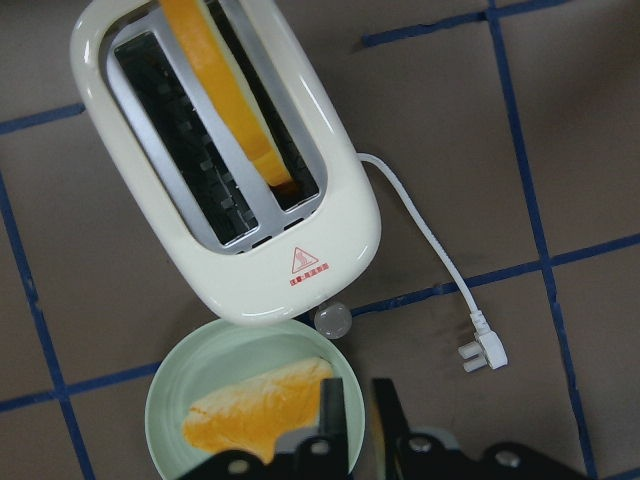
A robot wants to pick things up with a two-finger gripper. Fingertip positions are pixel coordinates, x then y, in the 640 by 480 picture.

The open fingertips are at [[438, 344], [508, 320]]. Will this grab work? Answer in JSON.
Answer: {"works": true}

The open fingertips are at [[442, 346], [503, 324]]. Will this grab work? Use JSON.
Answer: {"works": true}

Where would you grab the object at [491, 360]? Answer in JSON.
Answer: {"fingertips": [[461, 331], [500, 322]]}

